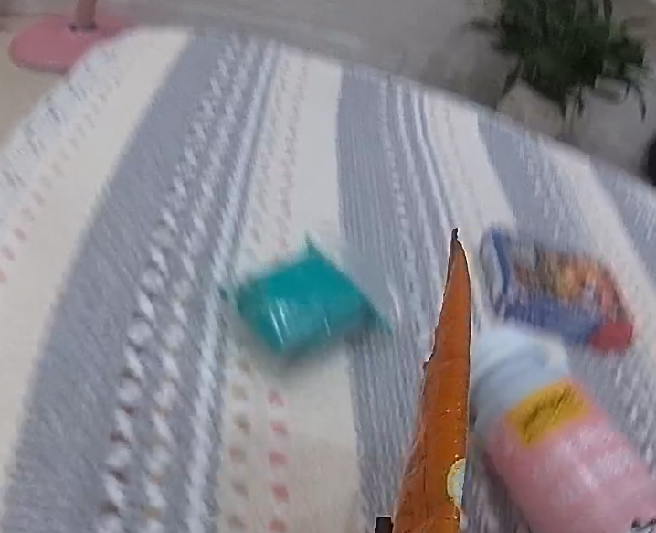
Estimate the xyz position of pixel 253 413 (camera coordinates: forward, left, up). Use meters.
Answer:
(0.198, 0.028, -0.052)

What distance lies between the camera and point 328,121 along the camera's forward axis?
37.6 centimetres

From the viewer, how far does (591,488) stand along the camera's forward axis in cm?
15.8

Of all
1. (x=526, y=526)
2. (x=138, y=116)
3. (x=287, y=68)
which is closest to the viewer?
(x=526, y=526)

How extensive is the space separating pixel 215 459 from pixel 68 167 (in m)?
0.175

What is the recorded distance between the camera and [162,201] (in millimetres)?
264

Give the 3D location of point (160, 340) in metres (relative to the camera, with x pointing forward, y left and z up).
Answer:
(0.208, 0.064, -0.026)

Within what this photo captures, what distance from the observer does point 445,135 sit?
16.59 inches

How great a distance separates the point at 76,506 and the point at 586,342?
26.4 centimetres

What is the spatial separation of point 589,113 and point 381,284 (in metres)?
1.741

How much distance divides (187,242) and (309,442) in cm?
10.7

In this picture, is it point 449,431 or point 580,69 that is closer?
point 449,431

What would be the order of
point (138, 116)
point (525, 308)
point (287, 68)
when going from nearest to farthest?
1. point (525, 308)
2. point (138, 116)
3. point (287, 68)

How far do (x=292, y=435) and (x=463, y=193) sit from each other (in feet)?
0.748

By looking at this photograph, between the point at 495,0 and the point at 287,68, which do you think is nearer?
the point at 287,68

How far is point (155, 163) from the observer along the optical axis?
0.285 m

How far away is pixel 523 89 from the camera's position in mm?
1415

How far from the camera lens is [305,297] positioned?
0.712ft

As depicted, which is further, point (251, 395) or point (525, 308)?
point (525, 308)

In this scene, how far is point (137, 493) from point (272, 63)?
12.75 inches

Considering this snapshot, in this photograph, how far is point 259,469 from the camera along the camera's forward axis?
0.599 ft

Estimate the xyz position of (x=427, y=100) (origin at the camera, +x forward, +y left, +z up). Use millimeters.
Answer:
(455, -78, 142)

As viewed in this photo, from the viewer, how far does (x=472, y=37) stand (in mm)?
1543
